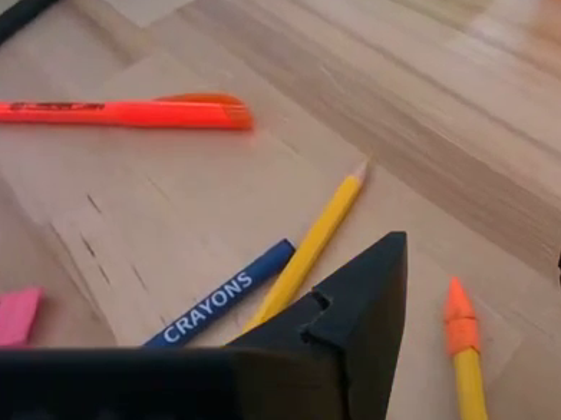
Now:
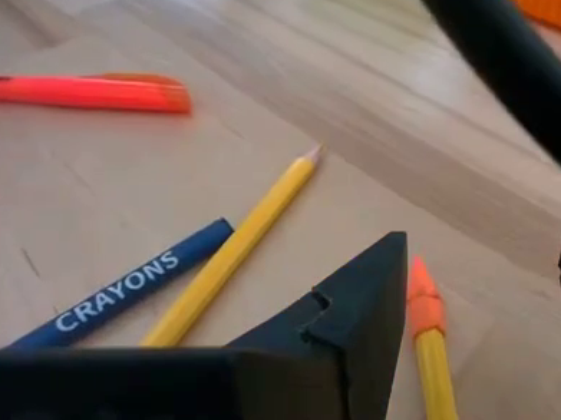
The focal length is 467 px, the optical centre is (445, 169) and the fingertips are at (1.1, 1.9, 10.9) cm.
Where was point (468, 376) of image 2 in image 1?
[500, 390]
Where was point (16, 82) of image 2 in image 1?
[107, 108]
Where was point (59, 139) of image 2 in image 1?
[146, 161]
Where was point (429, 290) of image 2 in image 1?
[466, 311]
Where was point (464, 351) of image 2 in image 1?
[497, 367]
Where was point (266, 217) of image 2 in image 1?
[322, 235]
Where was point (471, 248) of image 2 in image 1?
[506, 264]
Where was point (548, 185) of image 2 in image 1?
out of view
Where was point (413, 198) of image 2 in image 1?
[452, 211]
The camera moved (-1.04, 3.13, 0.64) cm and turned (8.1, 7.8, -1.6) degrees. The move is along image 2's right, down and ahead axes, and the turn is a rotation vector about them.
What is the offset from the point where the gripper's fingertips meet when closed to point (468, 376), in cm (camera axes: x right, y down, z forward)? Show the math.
Same point in image 1: (500, 390)
Lens distortion: small
Without the rotation = (500, 390) rotated by (-8.1, -7.8, 1.6) degrees = (430, 476)
Parallax in y = 476 - 376 = 100 px
Pixels from centre = 476 - 169 = 307 px
Depth = (focal length × move down - pixels from centre × move ahead) / parallax = (467 × 3.13 - 307 × 0.64) / 100 = (1461.71 - 196.48) / 100 = 1265.23 / 100 = 12.7 cm
Right of the camera = (x - centre x) × depth / focal length = (468 - 445) × 12.7 / 467 = 0.6 cm
Down from the camera = (y - centre y) × depth / focal length = (376 - 169) × 12.7 / 467 = 5.6 cm
From the fingertips = (right, down, depth) - fingertips = (0.6, 5.6, 12.7) - (1.1, 1.9, 10.9) = (-0.5, 3.7, 1.8) cm
Between the fingers? no
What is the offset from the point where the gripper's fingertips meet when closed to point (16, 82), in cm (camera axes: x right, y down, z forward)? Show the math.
Same point in image 1: (107, 108)
Lens distortion: small
Without the rotation = (107, 108) rotated by (-8.1, -7.8, 1.6) degrees = (5, 160)
Parallax in y = 160 - 82 = 78 px
Pixels from centre = 160 - 169 = -9 px
Depth = (focal length × move down - pixels from centre × move ahead) / parallax = (467 × 3.13 - (-9) × 0.64) / 78 = (1461.71 - (-5.76)) / 78 = 1467.47 / 78 = 18.8 cm
Right of the camera ≈ -17.5 cm
Down from the camera ≈ -3.6 cm
From the fingertips = (right, down, depth) - fingertips = (-17.5, -3.6, 18.8) - (1.1, 1.9, 10.9) = (-18.6, -5.5, 7.9) cm
Between the fingers? no
